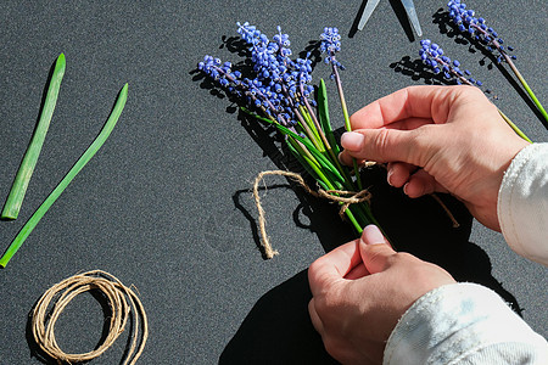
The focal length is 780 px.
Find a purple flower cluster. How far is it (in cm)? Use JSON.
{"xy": [269, 76], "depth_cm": 47.1}
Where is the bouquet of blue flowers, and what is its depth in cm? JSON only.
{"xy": [296, 112], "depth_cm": 46.8}
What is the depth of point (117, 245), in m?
0.454
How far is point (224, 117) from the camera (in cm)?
48.0
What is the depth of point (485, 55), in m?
0.507
